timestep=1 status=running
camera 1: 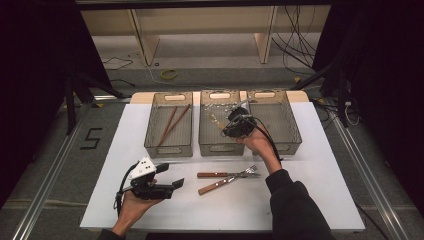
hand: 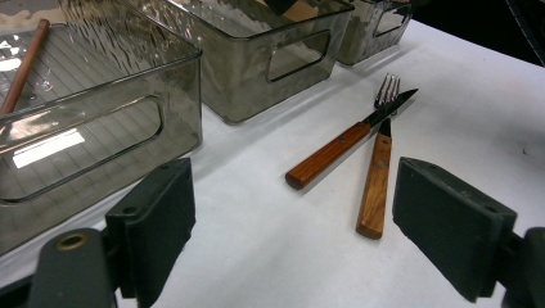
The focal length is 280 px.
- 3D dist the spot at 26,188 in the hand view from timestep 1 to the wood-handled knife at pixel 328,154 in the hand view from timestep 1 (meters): 0.181
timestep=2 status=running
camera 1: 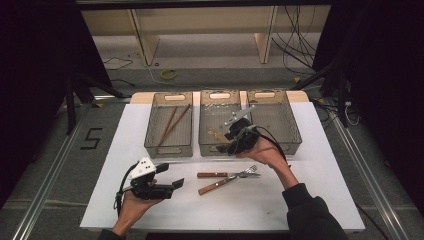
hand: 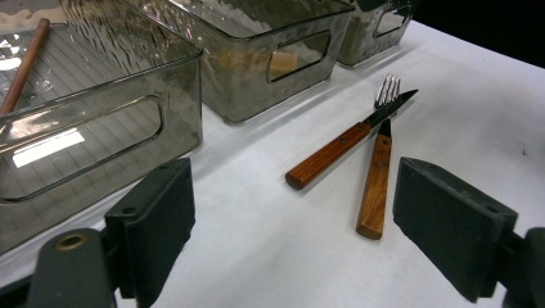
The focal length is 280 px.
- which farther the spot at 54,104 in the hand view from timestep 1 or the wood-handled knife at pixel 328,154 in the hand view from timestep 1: wood-handled knife at pixel 328,154 in the hand view from timestep 1
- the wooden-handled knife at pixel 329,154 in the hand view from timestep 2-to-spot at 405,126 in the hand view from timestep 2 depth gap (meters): 0.060
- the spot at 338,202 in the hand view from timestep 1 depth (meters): 0.199
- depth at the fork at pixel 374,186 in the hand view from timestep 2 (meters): 0.199
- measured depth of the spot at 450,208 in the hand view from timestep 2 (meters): 0.076
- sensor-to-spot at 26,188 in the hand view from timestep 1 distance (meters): 0.131
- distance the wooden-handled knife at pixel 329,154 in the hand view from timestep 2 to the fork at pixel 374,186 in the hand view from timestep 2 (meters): 0.040
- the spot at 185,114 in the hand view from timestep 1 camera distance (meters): 0.185
